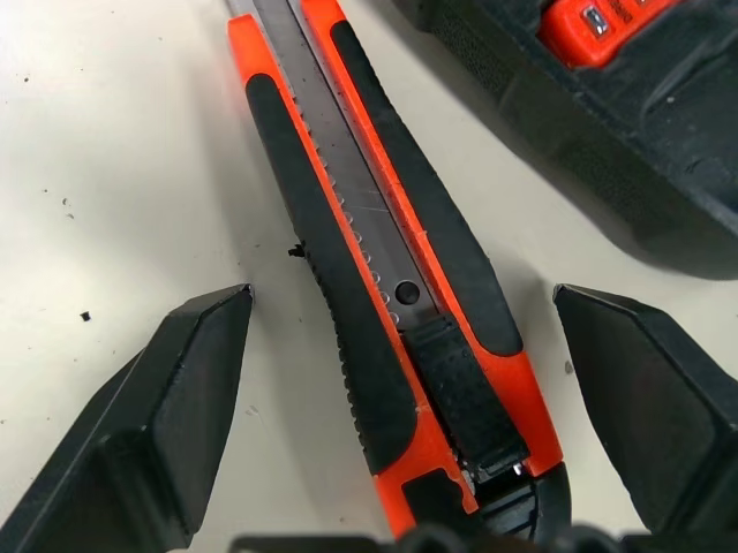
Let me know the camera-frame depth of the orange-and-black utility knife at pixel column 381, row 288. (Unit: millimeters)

Estimated at 87 mm.

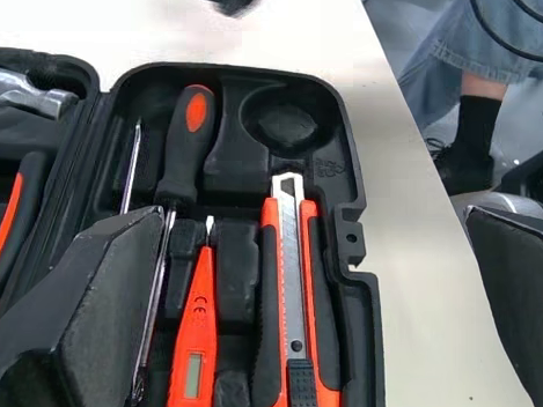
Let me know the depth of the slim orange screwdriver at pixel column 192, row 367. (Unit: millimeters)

Estimated at 178 mm.

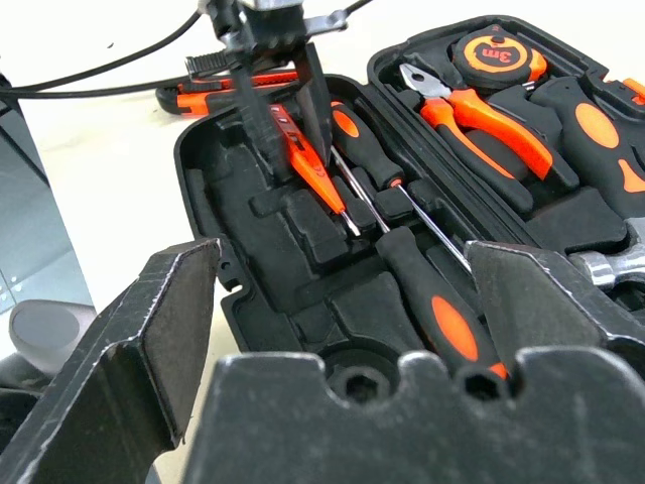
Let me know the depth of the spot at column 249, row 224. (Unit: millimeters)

Estimated at 238 mm.

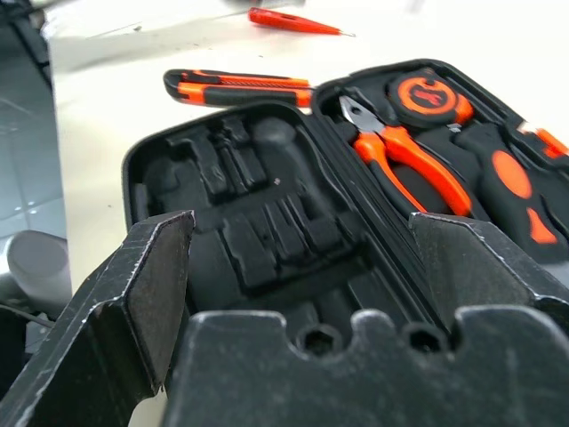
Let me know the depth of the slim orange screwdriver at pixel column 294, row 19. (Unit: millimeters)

Estimated at 376 mm.

